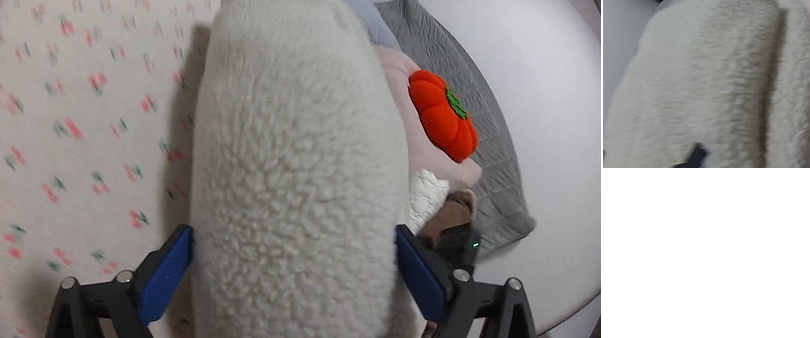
The photo places pixel (615, 35) at a depth of 194 centimeters.
For pixel (610, 97) versus pixel (630, 20), the deeper object is pixel (630, 20).
The camera depth at pixel (606, 9) is 191 centimeters.
A straight line from pixel (606, 9) to pixel (626, 12) would be 28 centimeters long.
The camera depth at pixel (607, 94) is 170 centimeters.
The real-world distance between pixel (630, 20) and pixel (610, 97) is approximately 93 centimeters.
